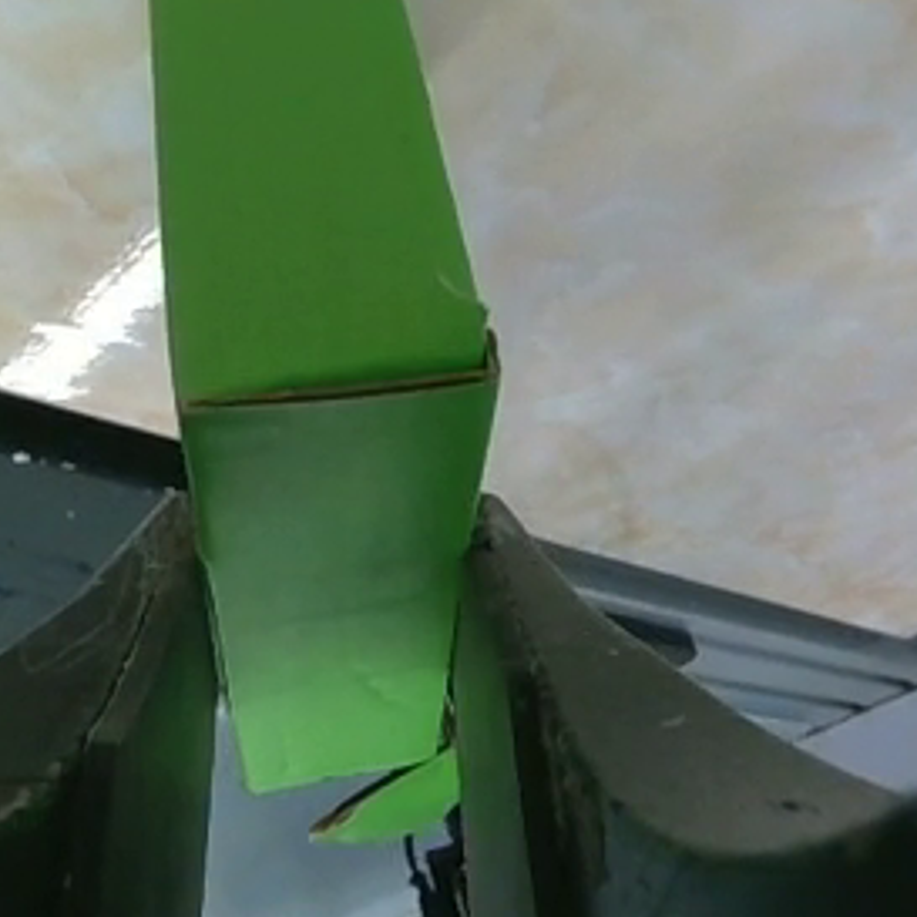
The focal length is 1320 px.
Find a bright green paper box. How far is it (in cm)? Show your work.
Location: (327, 320)
Opposite edges: (161, 224), (443, 178)
Size in the image = sqrt((443 - 161)^2 + (224 - 178)^2) = 286 px
Actual size ≈ 2.5 cm
Depth = focal length * actual size / size in the image = 1320 * 2.5 / 286 = 11.5 cm
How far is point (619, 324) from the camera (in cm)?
34.0
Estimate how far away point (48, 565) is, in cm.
38.0
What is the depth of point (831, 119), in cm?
28.8
